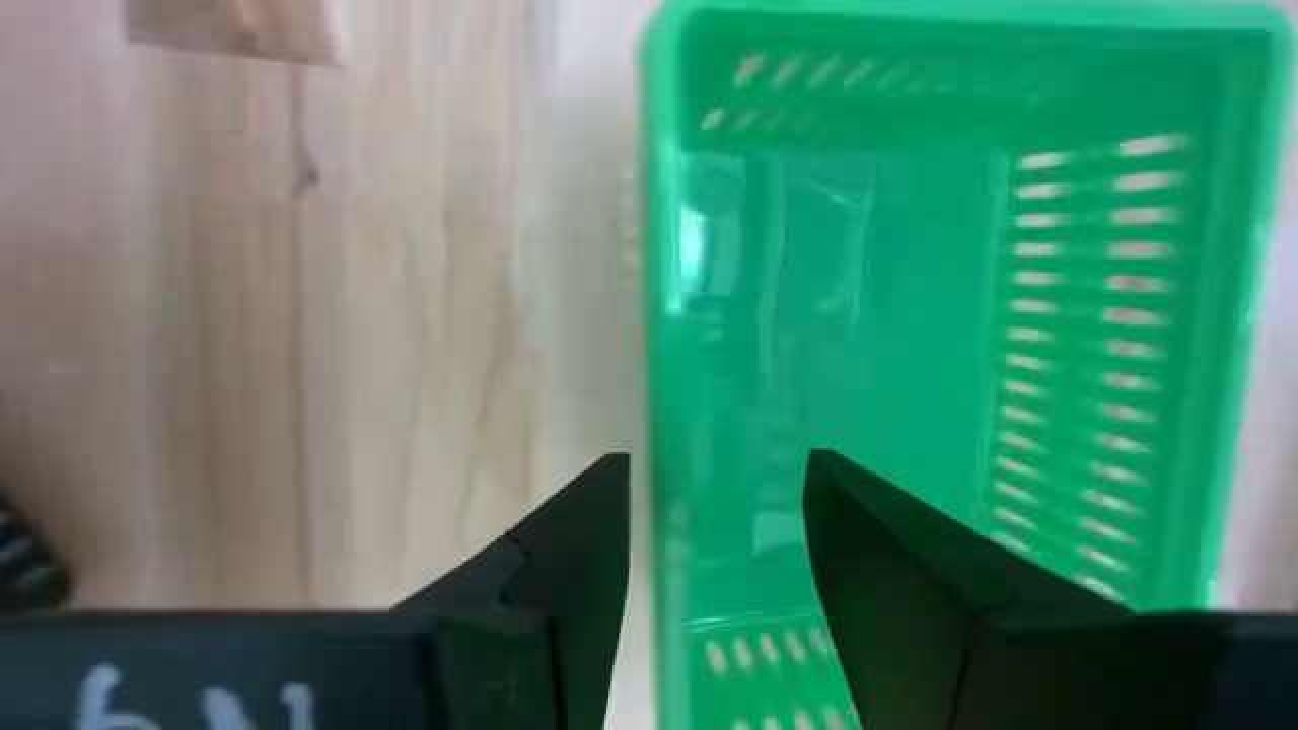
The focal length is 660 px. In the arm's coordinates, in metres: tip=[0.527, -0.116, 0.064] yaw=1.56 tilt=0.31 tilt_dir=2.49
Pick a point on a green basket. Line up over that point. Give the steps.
Green basket: pixel (958, 189)
Going straight down, the gripper lands at: (644, 406)
Gap right in the image ≈ 0.085 m
Gap up in the image ≈ 0.060 m
Image right, in the arm's axes = (cos(yaw), sin(yaw)) = (cos(1.56), sin(1.56)) = (0.011, 1.000)
Image up, in the arm's axes = (-sin(yaw), cos(yaw)) = (-1.000, 0.011)
Move = gap right * image right + gap up * image up = 0.085 * (0.011, 1.000) + 0.060 * (-1.000, 0.011) = (-0.059, 0.086) m
Target = tip + move = (0.527, -0.116) + (-0.059, 0.086) = (0.468, -0.030) m
Length of the move = sqrt((-0.059)^2 + 0.086^2) = 0.104 m
Lined up before moving (within 0.02 m)? 0.104 >= 0.02, so no
